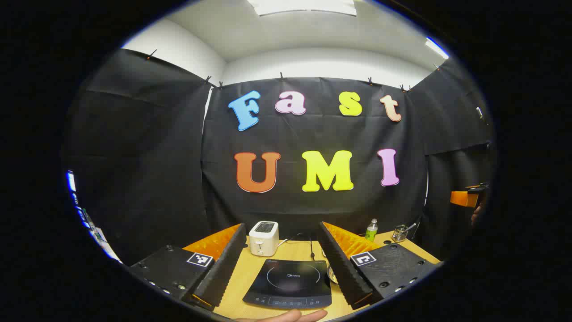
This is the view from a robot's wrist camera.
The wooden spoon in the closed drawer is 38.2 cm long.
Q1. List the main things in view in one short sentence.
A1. There are colourful letters, a white toaster, a black cooktop, a small greenish bottle and two gripper jaws.

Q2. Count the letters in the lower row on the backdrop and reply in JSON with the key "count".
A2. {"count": 3}

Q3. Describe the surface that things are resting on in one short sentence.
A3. They are resting on a light wood-coloured table.

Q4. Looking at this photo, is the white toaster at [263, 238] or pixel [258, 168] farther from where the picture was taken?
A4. pixel [258, 168]

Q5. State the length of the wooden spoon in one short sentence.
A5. The wooden spoon is 38.2 cm long.

